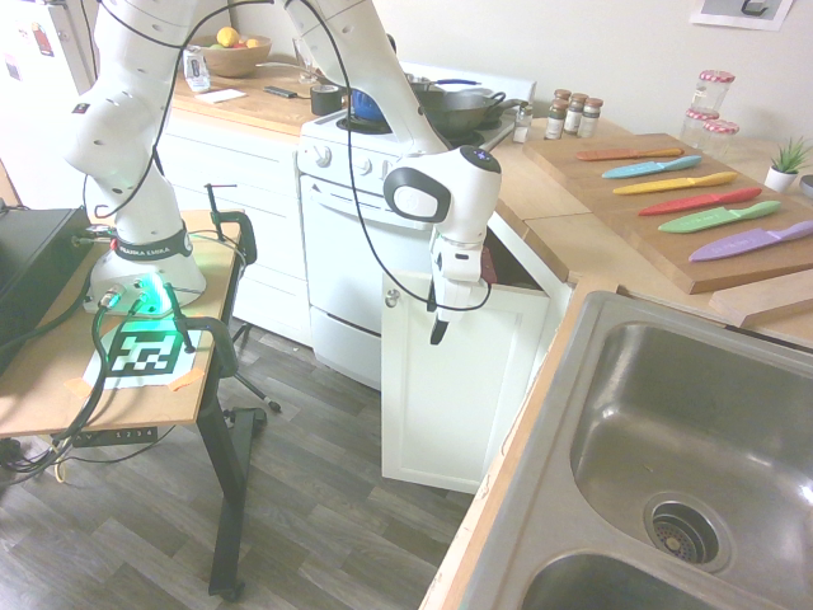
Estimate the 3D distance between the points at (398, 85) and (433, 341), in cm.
43.7
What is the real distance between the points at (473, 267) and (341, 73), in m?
0.338
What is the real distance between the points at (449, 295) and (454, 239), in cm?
8.9
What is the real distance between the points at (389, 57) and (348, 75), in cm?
6.8
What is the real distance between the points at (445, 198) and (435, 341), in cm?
28.5
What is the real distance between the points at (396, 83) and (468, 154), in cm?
16.3
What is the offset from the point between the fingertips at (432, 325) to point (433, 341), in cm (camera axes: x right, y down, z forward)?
0.0, 2.6, -4.0
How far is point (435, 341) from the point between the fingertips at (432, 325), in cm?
4.8
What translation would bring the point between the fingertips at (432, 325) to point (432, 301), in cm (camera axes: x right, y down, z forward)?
0.1, -4.7, 1.4
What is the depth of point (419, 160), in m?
0.752
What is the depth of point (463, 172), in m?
0.729
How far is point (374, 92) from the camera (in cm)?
77.0
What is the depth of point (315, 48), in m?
0.659
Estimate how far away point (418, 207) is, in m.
0.757
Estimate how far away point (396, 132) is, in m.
0.827
